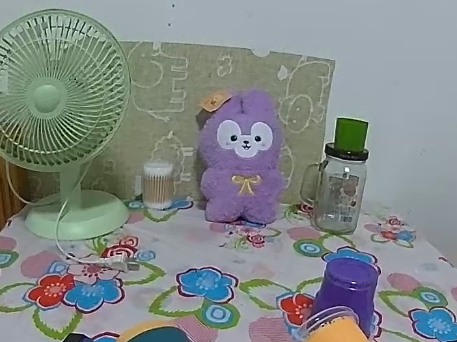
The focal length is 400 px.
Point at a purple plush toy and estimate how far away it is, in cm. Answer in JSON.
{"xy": [242, 183], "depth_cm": 63.4}
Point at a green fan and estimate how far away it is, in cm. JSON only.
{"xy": [50, 84], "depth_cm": 41.8}
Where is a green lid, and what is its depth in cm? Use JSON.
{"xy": [350, 131], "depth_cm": 60.6}
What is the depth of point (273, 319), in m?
0.427
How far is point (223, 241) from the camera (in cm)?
59.2
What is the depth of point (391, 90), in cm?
73.2
